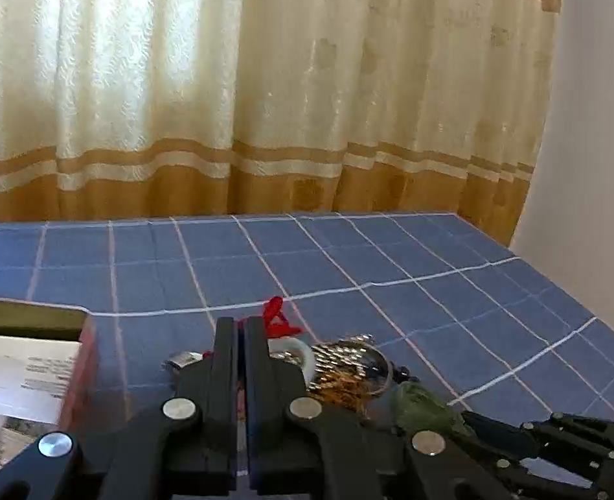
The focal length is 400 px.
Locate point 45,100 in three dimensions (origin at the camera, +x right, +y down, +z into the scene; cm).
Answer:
(-52.8, -30.7, 64.8)

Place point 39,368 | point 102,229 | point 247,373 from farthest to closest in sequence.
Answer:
point 102,229, point 39,368, point 247,373

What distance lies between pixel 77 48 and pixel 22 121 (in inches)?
8.00

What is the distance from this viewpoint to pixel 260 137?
888 mm

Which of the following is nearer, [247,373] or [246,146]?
[247,373]

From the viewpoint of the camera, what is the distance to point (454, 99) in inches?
45.56

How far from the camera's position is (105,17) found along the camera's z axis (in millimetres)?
593

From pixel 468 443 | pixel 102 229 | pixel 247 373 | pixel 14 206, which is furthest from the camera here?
pixel 14 206

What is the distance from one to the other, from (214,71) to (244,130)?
6.33 inches

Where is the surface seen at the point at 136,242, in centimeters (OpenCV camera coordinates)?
(-21.0, -0.8, 46.2)

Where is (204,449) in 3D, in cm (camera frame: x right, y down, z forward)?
(-1.9, 4.0, 7.1)

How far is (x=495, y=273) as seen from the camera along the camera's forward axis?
0.57 metres

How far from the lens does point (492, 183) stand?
132.4 cm

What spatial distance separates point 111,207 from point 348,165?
0.63 metres

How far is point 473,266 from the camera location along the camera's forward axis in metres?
0.58

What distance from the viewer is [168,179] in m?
0.87

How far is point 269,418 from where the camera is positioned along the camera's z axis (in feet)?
0.25

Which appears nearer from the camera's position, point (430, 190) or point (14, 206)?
point (14, 206)

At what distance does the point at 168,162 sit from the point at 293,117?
1.021 feet

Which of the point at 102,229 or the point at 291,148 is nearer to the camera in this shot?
the point at 102,229

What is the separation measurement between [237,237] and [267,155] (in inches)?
17.25

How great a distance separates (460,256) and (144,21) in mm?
713

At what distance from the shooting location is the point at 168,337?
13.28 inches
